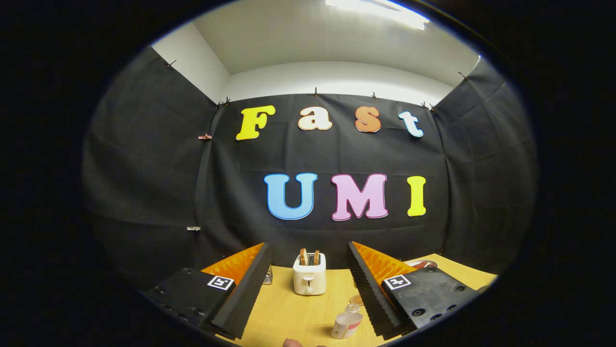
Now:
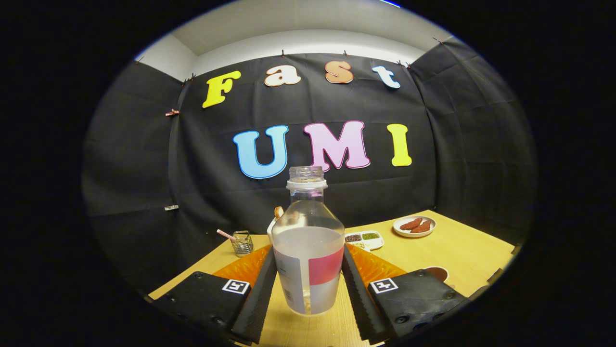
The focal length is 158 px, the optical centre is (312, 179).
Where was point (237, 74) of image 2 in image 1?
[272, 109]
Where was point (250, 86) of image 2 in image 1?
[283, 126]
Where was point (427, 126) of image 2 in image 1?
[444, 176]
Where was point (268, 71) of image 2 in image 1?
[302, 112]
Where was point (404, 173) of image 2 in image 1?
[418, 222]
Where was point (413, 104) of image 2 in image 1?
[433, 153]
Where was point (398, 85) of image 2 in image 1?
[421, 133]
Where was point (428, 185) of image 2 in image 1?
[438, 232]
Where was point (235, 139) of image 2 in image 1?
[266, 179]
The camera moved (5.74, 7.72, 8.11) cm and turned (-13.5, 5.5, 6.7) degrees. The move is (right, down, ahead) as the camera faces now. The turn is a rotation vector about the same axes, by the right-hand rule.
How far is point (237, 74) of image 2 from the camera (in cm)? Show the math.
In image 1: (272, 109)
Lens distortion: too large to triangulate
Estimated depth ≈ 74.8 cm
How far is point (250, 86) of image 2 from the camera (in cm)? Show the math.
In image 1: (283, 126)
Lens distortion: too large to triangulate
Estimated depth ≈ 75.7 cm
